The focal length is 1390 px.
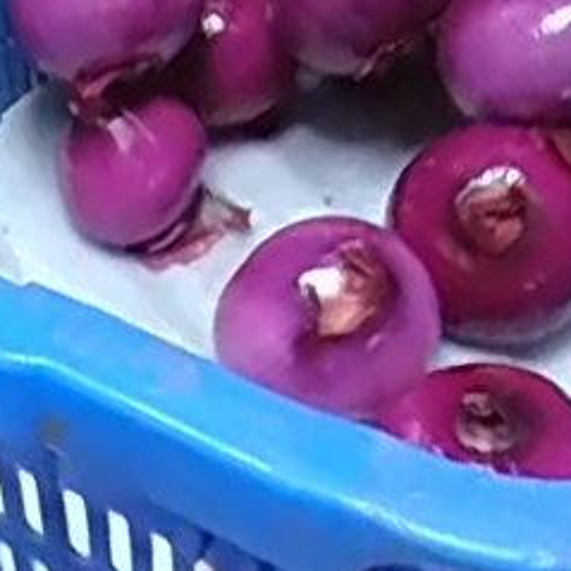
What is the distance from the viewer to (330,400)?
589 mm

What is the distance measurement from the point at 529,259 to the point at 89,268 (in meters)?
0.210

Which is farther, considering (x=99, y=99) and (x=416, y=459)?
(x=99, y=99)

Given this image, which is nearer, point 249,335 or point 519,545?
point 519,545

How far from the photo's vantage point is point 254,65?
2.327ft

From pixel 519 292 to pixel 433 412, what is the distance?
83 mm

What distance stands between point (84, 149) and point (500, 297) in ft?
0.675

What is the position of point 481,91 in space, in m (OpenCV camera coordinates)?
(0.089, -0.089, 0.649)

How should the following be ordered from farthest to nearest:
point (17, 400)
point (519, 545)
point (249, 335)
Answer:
1. point (249, 335)
2. point (17, 400)
3. point (519, 545)

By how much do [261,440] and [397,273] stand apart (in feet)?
1.047

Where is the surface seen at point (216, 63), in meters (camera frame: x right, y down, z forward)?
(-0.036, -0.115, 0.716)

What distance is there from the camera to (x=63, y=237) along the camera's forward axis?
2.252 ft

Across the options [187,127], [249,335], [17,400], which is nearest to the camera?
[17,400]

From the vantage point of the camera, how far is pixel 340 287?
0.584 m

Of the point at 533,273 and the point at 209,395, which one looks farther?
the point at 533,273

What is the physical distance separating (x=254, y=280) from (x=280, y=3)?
0.152 metres

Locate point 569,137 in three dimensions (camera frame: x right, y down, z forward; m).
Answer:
(0.129, -0.068, 0.649)

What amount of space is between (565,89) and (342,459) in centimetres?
38.5

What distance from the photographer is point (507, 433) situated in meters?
0.542

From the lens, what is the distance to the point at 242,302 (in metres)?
0.615

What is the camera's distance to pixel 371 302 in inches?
23.15

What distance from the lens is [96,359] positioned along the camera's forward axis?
0.289 m

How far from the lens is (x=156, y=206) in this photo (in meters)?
0.666
